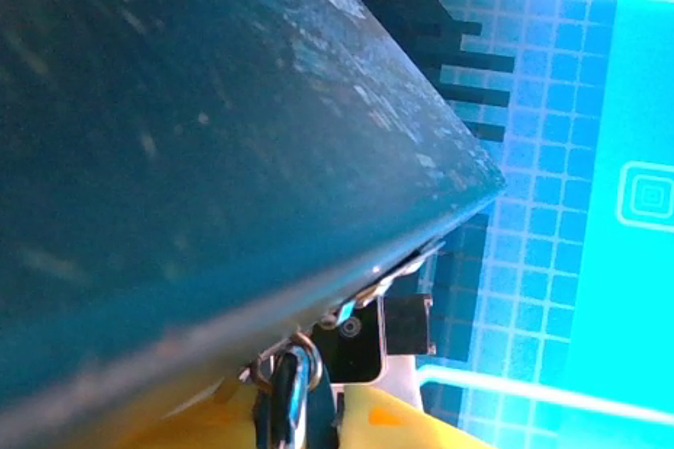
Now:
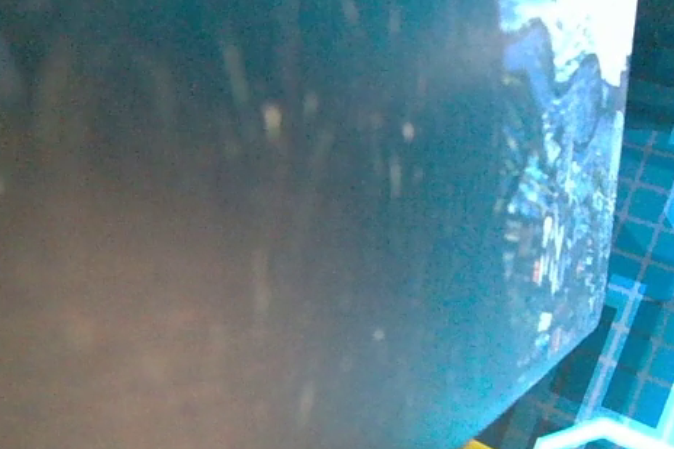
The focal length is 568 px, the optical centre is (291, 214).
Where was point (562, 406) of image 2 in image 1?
hidden
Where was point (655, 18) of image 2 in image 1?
[406, 9]
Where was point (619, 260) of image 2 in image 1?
hidden
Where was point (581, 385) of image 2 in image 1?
hidden
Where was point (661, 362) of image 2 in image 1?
[461, 304]
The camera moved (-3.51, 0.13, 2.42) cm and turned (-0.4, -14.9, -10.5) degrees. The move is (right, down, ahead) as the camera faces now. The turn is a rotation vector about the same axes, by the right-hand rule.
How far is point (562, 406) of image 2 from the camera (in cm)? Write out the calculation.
Match in image 1: hidden, so can't triangulate
Estimated depth ≈ 59.6 cm
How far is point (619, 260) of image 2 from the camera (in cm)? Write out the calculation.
Match in image 1: hidden, so can't triangulate
Estimated depth ≈ 59.5 cm
